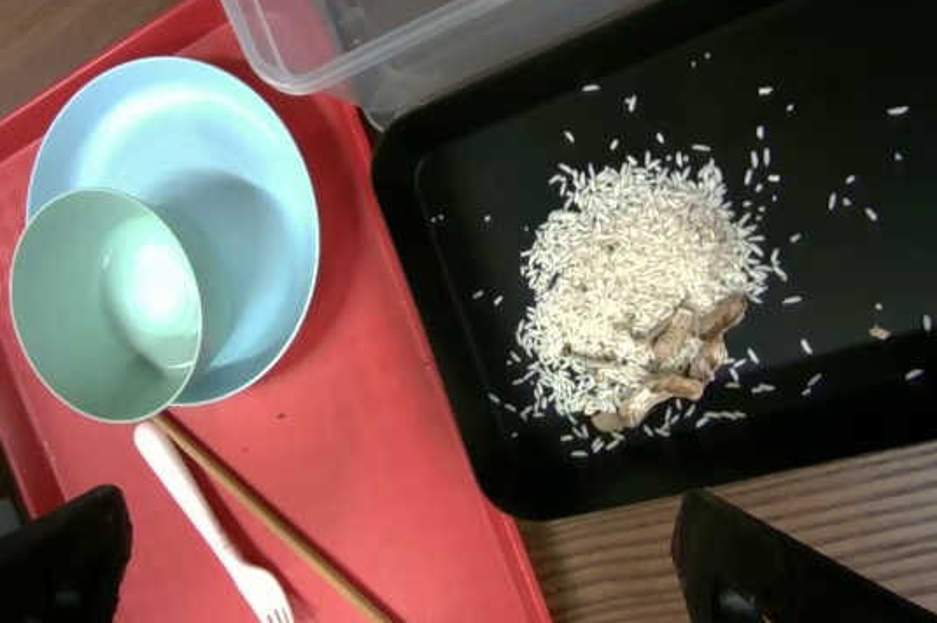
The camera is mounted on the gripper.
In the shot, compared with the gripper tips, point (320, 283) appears higher.
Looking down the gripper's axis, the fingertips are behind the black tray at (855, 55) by 7.0 in.
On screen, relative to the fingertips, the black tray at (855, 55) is higher.
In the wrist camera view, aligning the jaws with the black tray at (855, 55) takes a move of 7.1 in right and 2.7 in up.
